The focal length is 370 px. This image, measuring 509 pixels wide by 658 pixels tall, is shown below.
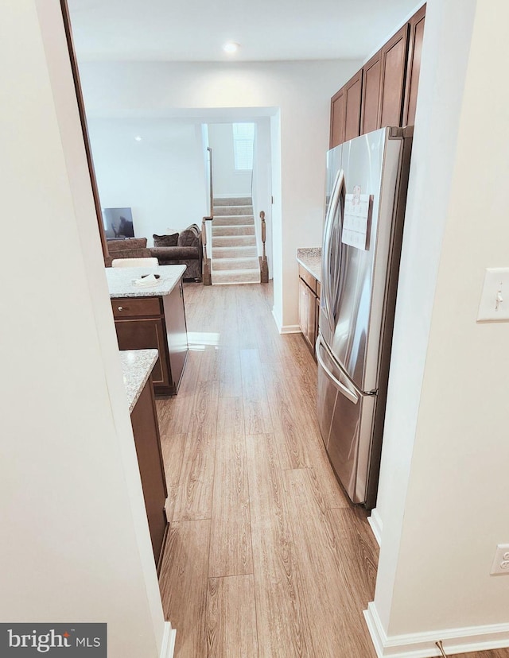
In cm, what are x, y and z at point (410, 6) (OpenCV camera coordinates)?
(100, -206, 238)

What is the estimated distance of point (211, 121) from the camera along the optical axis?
187 inches

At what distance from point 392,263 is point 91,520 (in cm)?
132

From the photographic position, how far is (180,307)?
3.42m

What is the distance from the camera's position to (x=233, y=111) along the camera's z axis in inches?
141

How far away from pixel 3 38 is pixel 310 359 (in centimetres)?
317

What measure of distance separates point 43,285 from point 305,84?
358 cm

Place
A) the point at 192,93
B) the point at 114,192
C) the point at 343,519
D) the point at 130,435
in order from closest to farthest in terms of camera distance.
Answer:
the point at 130,435 < the point at 343,519 < the point at 192,93 < the point at 114,192

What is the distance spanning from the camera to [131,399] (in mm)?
1243

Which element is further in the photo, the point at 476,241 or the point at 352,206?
the point at 352,206

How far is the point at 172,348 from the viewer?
295cm

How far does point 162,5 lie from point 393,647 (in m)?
3.34

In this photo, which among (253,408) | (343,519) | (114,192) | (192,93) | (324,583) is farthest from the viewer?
(114,192)

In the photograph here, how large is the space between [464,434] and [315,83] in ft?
11.5

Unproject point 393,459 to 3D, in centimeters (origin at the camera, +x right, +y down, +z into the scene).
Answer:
(44, 41, 117)

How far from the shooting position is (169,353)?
2.86 metres

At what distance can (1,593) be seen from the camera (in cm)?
97

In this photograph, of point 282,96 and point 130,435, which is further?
point 282,96

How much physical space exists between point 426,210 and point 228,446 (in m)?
1.89

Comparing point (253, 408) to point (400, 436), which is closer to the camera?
point (400, 436)

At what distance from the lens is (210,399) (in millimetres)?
2945

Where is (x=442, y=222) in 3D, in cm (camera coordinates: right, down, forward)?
(43, -24, 84)

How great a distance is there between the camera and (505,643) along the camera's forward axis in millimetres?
1305
